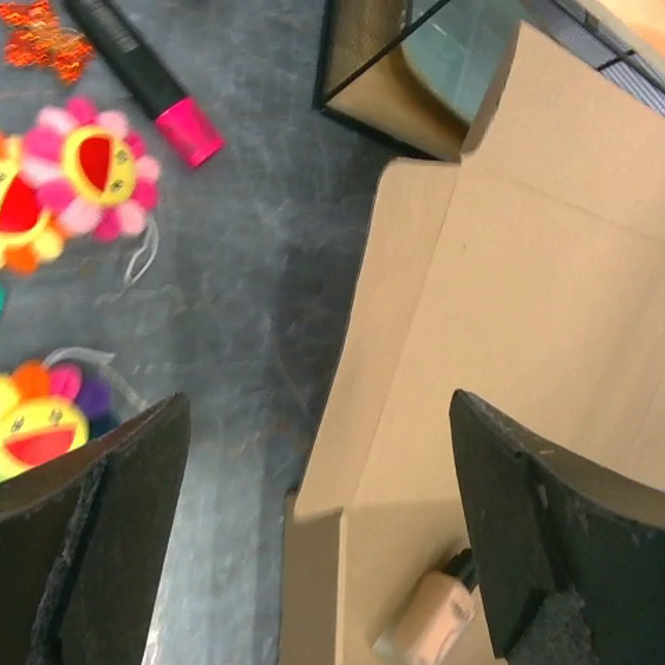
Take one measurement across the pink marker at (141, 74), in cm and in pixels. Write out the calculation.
True size ≈ 2.3 cm
Edges: (126, 87), (159, 61)
Size in pixels = √((159 - 126)² + (87 - 61)²) = 42 px
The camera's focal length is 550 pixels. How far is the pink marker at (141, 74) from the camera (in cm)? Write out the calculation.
Distance from the camera = focal length · true size / size in pixels = 550 · 2.3 / 42 = 30.1 cm
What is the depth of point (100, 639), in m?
0.092
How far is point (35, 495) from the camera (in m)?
0.079
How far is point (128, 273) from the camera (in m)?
0.293
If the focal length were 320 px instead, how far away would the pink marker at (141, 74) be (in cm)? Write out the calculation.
Distance from the camera = focal length · true size / size in pixels = 320 · 2.3 / 42 = 17.5 cm
